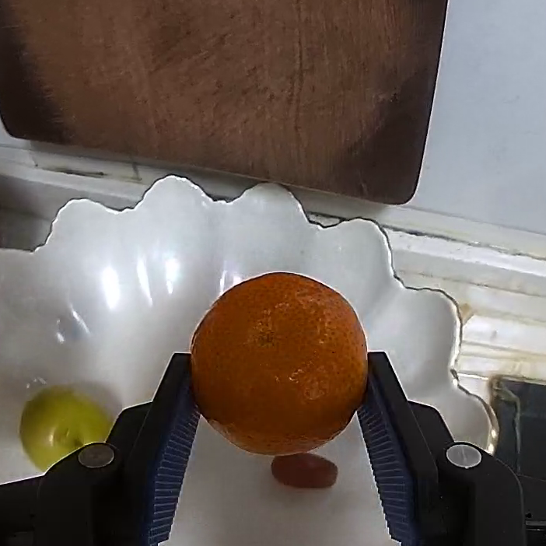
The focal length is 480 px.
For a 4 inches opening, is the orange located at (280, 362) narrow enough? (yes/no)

yes

